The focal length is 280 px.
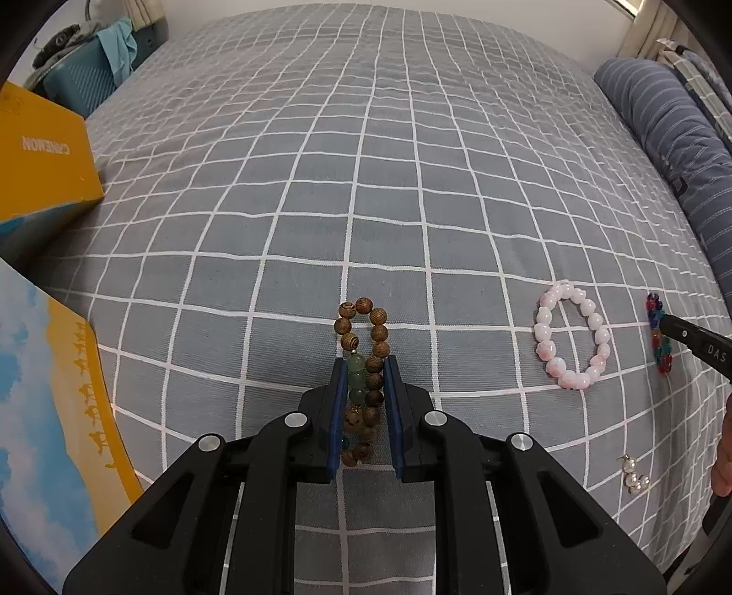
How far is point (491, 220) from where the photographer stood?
0.19 m

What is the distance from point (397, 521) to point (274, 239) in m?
0.17

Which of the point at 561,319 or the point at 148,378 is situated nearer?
the point at 148,378

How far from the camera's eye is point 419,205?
18.9cm

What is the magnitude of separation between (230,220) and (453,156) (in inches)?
7.69

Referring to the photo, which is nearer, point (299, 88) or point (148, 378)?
point (148, 378)

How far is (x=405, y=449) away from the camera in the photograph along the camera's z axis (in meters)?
0.07

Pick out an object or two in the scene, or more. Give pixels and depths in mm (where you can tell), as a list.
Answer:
- yellow box (40, 156)
- pink bead bracelet (572, 341)
- bed (412, 193): 195 mm
- striped pillow (672, 137)
- wooden bead bracelet (363, 348)

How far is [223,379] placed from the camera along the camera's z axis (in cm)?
12.8

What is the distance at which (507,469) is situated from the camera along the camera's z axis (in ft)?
0.19

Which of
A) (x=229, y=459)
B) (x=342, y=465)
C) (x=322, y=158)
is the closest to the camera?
(x=229, y=459)

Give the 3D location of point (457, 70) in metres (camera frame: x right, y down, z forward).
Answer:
(0.165, -0.409, 0.354)

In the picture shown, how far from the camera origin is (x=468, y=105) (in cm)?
28.7

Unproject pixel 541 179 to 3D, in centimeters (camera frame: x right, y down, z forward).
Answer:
(17.9, -12.3, 22.4)

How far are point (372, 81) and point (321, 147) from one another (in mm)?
194

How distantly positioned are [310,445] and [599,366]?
17.5 centimetres

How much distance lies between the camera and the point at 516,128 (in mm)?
274

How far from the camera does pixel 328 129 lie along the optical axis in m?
0.23
